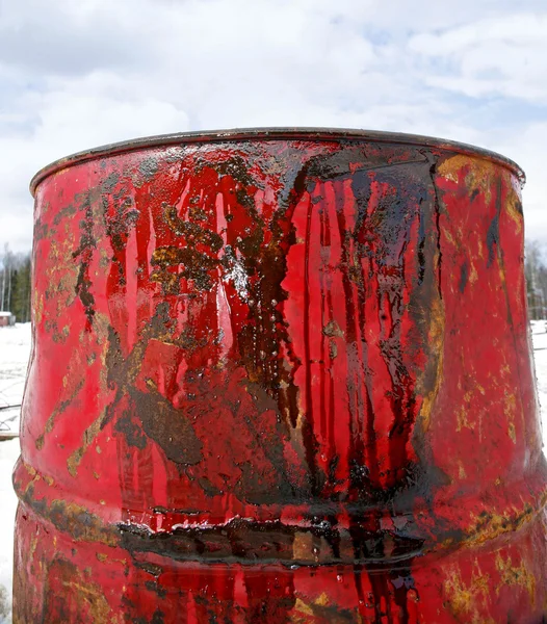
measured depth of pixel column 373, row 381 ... 104.2 centimeters.
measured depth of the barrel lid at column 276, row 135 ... 104.3 centimeters.
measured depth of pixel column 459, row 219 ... 110.7 centimeters.
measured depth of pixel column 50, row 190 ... 118.1 centimeters.
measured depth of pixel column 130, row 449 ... 105.8 centimeters.
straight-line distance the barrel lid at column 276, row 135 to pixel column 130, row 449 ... 41.0 centimeters.
